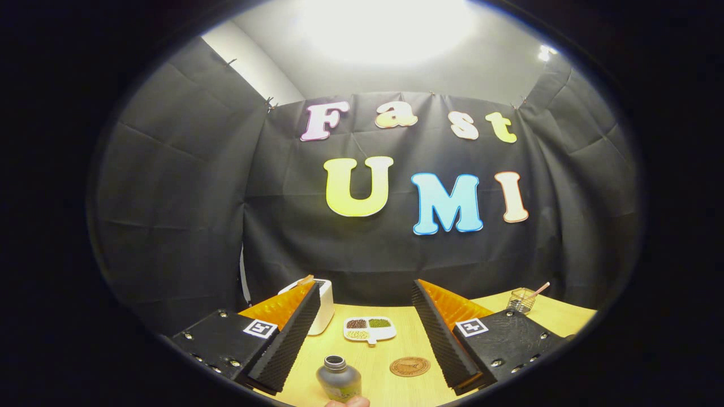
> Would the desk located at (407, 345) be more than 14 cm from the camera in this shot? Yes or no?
Yes.
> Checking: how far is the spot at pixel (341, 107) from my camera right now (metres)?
From the viewpoint of this photo, the spot at pixel (341, 107) is 0.864 m away.
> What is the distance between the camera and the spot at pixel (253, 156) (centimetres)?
The camera is separated from the spot at pixel (253, 156) by 81.2 cm.
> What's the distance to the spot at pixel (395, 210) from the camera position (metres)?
From where the picture was taken, the spot at pixel (395, 210) is about 0.725 m away.
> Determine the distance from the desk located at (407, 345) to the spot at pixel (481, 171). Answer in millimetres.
The vector from the desk located at (407, 345) to the spot at pixel (481, 171) has a length of 843 mm.
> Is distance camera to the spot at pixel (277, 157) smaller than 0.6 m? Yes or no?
No.
